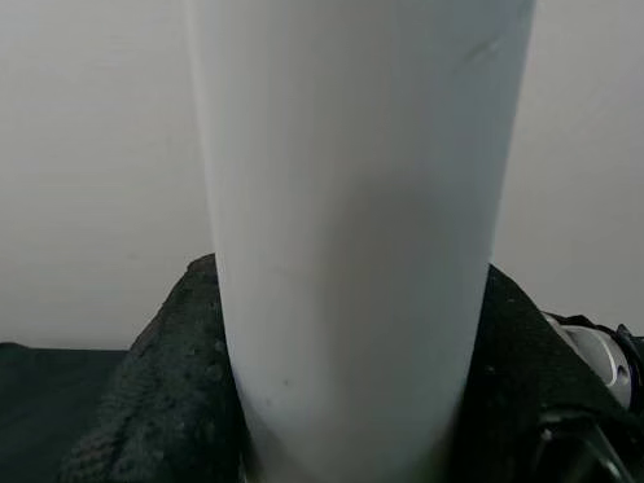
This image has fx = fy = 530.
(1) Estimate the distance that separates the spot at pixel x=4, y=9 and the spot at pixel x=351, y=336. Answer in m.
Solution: Just about 0.472 m.
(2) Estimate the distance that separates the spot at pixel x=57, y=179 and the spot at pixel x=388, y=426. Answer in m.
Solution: Just about 0.499 m.
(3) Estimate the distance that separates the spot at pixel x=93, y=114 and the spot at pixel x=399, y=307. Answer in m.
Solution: Just about 0.457 m.
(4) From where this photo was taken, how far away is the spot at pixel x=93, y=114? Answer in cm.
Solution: I'd estimate 44.6 cm.
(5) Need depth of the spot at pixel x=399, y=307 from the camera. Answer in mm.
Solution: Roughly 56 mm.
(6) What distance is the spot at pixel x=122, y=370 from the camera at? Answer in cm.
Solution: Depth: 6.1 cm.
